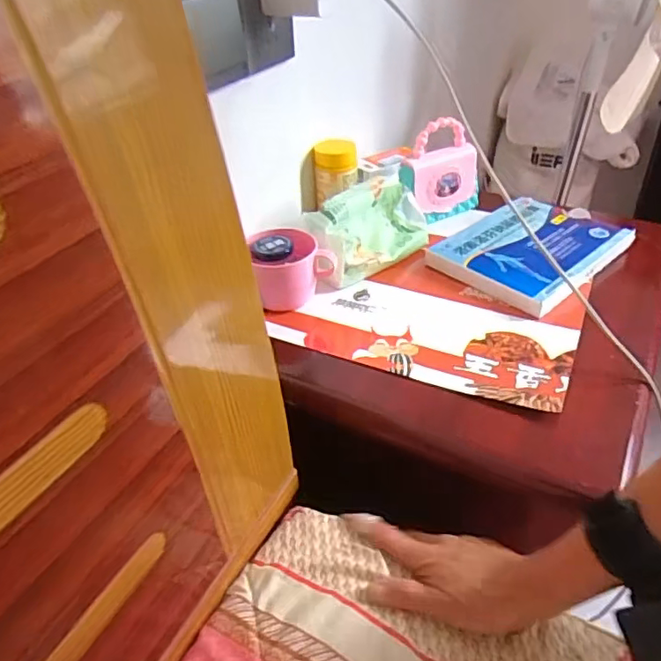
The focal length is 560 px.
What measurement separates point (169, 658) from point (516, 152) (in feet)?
4.237

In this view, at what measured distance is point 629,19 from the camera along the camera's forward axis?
0.864m

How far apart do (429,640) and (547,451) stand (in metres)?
0.166

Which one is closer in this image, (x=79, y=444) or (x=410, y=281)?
(x=79, y=444)

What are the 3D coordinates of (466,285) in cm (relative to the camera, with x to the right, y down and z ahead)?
(15.0, -5.0, 61.2)

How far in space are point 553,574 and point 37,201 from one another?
358mm

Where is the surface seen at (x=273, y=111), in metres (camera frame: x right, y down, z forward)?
(-0.099, -0.382, 0.968)

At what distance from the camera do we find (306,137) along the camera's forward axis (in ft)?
3.447

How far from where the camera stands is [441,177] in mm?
694

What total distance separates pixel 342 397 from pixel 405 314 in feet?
0.426

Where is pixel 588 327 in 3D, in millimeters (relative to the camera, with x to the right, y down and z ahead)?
(244, -3, 525)

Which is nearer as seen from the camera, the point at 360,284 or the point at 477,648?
the point at 477,648

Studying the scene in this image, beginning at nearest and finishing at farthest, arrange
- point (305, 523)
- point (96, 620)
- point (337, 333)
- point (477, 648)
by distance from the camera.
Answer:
point (96, 620)
point (477, 648)
point (305, 523)
point (337, 333)

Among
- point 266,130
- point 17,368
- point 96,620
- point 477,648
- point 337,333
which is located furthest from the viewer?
point 266,130

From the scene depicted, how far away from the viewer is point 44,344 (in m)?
0.245

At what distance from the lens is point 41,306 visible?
24.0cm

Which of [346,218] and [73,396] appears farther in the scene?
[346,218]

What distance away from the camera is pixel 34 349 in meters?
0.241

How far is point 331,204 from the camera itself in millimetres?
598

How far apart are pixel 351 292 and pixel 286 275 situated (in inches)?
3.55

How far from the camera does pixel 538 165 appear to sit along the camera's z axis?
1351mm

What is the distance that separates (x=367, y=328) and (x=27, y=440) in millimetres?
365

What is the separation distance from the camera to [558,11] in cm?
141.6
